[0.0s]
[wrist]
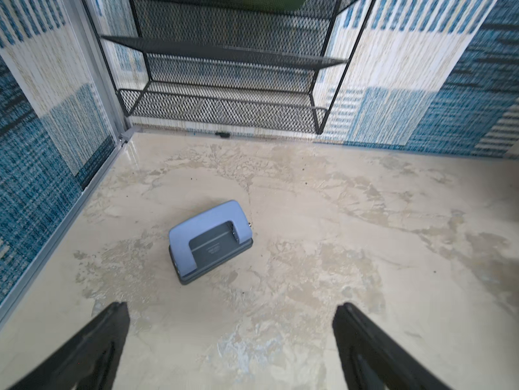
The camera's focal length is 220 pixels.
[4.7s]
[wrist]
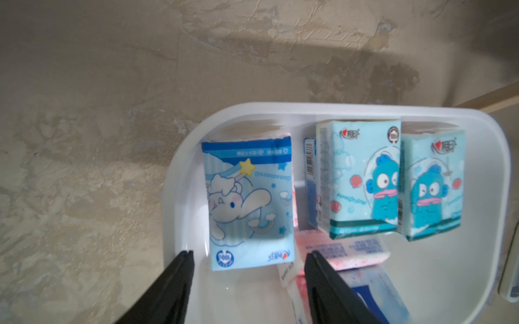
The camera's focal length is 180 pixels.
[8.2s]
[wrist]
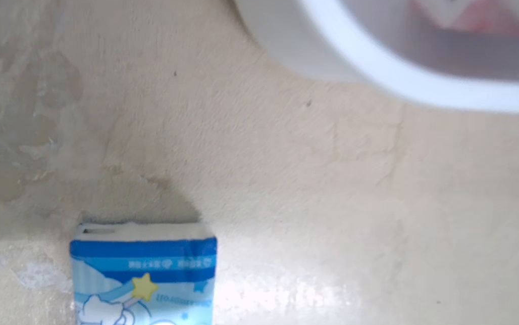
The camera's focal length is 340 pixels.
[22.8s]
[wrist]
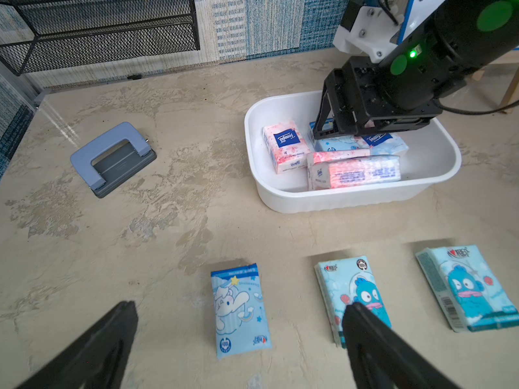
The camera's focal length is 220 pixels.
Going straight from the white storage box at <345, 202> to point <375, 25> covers 186 mm.
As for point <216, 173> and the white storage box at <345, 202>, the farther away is point <216, 173>.
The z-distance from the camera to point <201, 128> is 377 mm.
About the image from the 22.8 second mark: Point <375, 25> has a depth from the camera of 246 mm.
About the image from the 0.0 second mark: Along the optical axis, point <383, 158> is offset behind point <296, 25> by 98 mm.
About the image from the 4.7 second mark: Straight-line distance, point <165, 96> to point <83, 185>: 85 mm.
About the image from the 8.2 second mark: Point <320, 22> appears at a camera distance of 72 mm.
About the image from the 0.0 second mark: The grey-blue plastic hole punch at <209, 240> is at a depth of 278 mm.
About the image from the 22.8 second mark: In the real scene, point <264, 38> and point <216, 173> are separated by 351 mm, point to point.
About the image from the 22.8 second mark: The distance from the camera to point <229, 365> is 214 mm.
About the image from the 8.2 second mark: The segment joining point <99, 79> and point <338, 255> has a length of 119 mm.
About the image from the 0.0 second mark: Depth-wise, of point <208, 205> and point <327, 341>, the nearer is point <327, 341>.
